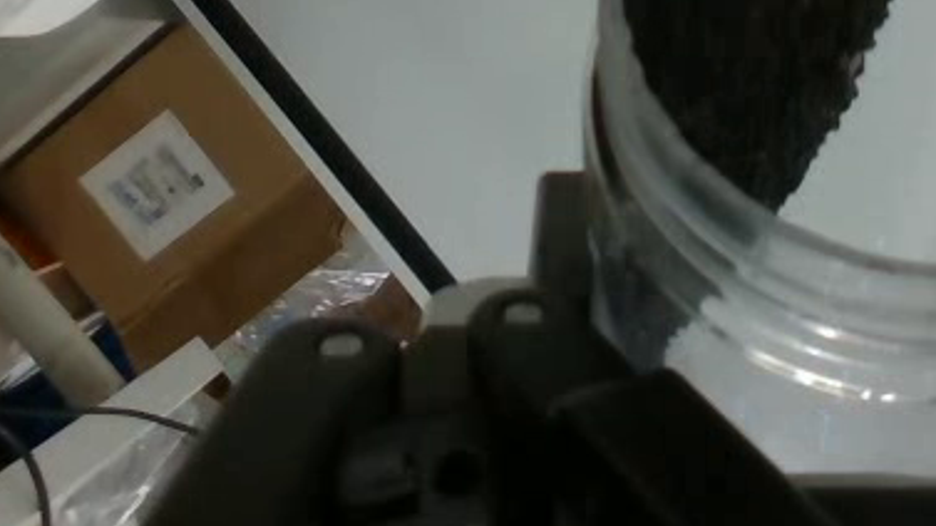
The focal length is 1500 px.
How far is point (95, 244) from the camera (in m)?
1.38
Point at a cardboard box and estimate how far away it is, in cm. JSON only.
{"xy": [170, 194], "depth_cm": 136.1}
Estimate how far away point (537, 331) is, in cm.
13.9
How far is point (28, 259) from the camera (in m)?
1.38
